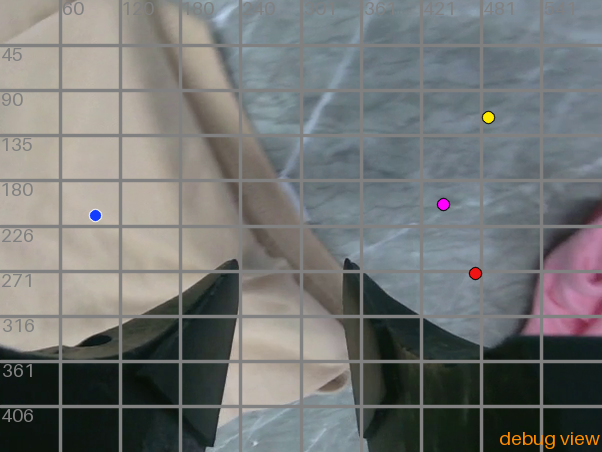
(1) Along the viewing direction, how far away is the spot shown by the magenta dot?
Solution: 228mm
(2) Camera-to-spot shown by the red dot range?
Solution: 255mm
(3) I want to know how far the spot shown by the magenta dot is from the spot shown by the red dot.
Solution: 60mm
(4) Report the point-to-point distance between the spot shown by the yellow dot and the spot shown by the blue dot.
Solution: 214mm
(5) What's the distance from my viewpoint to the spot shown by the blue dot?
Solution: 201mm
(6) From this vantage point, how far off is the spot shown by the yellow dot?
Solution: 209mm
